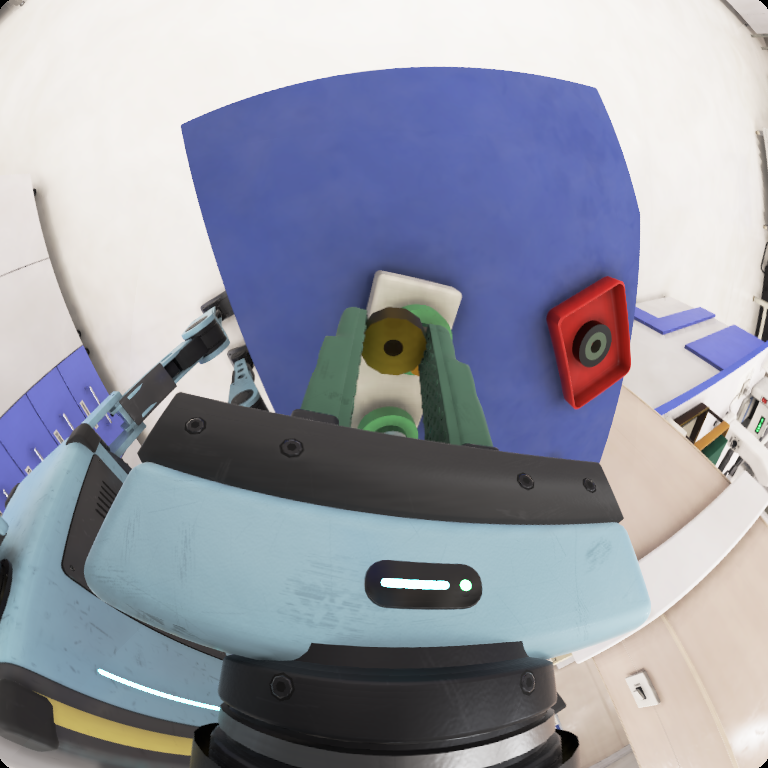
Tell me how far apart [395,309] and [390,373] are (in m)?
0.030

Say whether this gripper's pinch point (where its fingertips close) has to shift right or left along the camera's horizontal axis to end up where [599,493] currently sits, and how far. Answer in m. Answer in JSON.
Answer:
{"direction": "right", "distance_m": 0.050}

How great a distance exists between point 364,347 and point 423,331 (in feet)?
0.088

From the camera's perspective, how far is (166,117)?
669 mm

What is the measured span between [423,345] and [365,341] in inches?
1.00

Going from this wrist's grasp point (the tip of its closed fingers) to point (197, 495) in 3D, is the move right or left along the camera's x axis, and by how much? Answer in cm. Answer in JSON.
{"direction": "left", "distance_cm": 3.5}

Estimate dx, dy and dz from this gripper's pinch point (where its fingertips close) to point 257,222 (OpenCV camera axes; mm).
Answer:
(-100, -99, 60)

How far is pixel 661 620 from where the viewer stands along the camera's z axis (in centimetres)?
27.5

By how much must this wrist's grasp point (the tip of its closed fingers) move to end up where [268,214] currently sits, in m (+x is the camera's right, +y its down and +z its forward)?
(-0.091, -0.104, 0.059)

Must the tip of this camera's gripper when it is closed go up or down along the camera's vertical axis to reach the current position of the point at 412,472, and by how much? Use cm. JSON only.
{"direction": "down", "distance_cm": 4.1}

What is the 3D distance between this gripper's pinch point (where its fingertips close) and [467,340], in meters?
0.160

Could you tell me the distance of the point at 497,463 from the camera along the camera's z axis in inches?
2.67

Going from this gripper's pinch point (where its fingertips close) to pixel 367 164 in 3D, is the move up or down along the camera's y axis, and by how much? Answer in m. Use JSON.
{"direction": "up", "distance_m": 0.141}

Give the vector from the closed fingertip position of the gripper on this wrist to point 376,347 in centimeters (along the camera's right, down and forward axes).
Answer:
(-0.8, 0.7, -1.0)

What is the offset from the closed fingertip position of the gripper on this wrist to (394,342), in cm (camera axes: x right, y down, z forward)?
(0.1, 0.4, 0.3)

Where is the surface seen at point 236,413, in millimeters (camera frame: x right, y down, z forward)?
(-31, 6, 63)

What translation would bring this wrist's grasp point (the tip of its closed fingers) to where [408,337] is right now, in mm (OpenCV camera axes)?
(6, 3, -13)

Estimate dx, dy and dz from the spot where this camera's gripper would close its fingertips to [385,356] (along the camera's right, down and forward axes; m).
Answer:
(-0.004, 0.011, -0.007)

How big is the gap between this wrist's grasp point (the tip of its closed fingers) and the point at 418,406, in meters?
0.149

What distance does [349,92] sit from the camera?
0.170m
